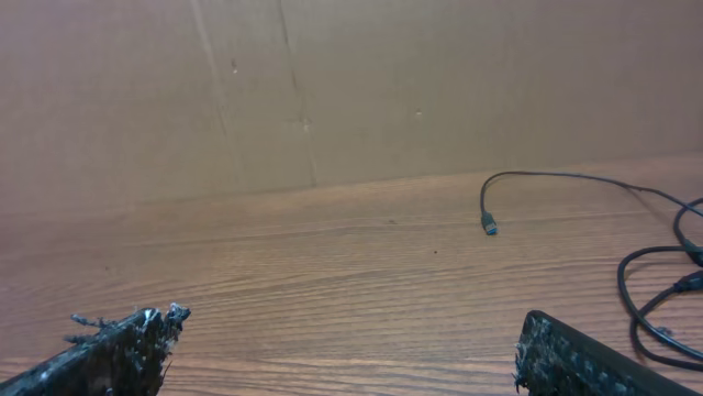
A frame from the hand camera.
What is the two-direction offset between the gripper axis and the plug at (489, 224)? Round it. Move the gripper 18 centimeters to the right and 15 centimeters down.
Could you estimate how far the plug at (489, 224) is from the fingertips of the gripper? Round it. My estimate: 40 centimeters.
